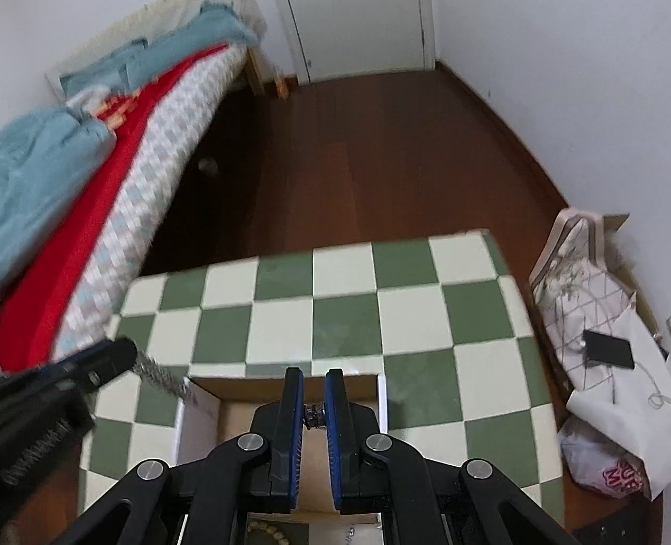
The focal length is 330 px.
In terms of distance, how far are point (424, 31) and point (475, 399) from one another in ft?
7.18

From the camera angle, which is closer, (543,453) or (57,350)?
(543,453)

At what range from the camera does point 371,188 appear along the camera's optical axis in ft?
3.80

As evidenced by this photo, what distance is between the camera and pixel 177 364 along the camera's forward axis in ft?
1.16

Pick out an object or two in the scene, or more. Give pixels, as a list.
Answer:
- phone [607, 350]
- silver chain [314, 415]

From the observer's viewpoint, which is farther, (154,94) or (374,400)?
(154,94)

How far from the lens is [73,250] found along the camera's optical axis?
0.47 metres

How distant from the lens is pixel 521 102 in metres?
1.04

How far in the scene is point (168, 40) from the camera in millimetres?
1308

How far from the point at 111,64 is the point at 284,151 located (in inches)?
55.33

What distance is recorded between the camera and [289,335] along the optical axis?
1.178 ft

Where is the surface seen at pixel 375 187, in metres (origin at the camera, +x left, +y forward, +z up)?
(-0.148, 1.160, 0.309)

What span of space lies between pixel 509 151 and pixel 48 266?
161.8 cm

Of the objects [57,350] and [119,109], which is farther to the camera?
[119,109]

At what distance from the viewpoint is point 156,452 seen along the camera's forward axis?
28.9 centimetres

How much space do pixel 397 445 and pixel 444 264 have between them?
0.34 m

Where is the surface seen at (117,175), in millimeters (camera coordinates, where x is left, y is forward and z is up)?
(502, 616, 239)

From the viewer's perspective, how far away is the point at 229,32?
130.0cm
